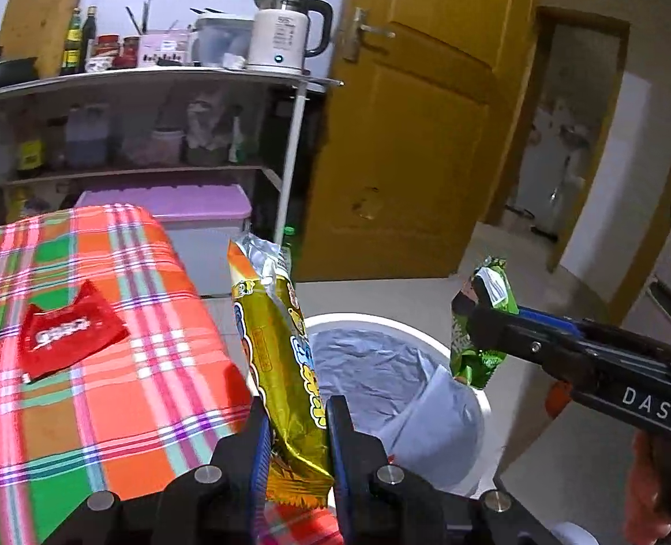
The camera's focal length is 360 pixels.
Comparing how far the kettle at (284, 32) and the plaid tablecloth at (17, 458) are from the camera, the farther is the kettle.
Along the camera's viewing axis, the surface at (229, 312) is 1.083 m out.
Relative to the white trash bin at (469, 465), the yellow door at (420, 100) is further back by 0.826 m.
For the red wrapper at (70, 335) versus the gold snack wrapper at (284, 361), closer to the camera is the gold snack wrapper.
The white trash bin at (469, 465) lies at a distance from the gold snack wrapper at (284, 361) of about 0.252 m.
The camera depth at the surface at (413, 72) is 1.029 m.
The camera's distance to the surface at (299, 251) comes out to 1.229 m.
